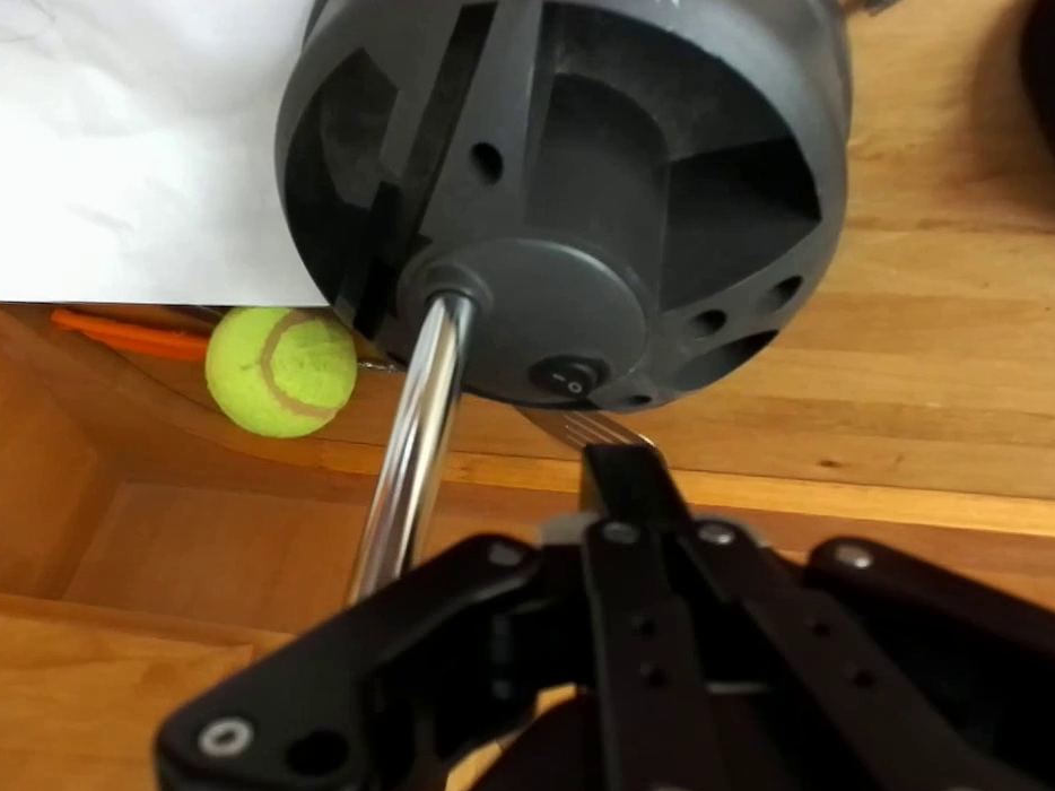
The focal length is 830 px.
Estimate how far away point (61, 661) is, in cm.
28.2
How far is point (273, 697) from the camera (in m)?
0.091
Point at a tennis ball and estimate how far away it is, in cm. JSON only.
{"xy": [282, 370], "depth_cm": 33.0}
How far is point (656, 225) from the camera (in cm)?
21.9
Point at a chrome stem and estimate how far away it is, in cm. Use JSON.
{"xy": [413, 451], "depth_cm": 18.4}
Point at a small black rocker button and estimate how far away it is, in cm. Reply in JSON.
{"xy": [569, 376], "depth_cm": 22.8}
